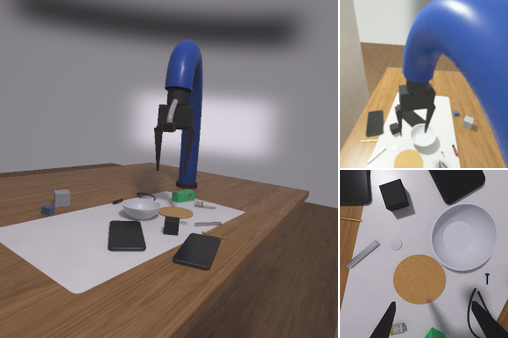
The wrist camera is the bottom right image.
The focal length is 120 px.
Operator: Estimate the camera's range to the battery at pixel (396, 329).
A. 13 cm
B. 25 cm
Robot: B
Operator: Estimate, in the real 3D scene, the distance from the spot at (426, 205) to the spot at (425, 188).
A. 3 cm
B. 4 cm
Robot: A
Operator: Given the coaster at pixel (419, 279) and the block at pixel (394, 195), return the one farther from the camera.
A. the coaster
B. the block
Robot: A
Operator: How far away does the bolt at pixel (487, 277) sit from the point where this was shot?
A. 15 cm
B. 24 cm
C. 9 cm
Robot: B
Operator: what depth is the coin at pixel (395, 243) at
A. 45 cm
B. 88 cm
C. 12 cm
D. 23 cm
Robot: D
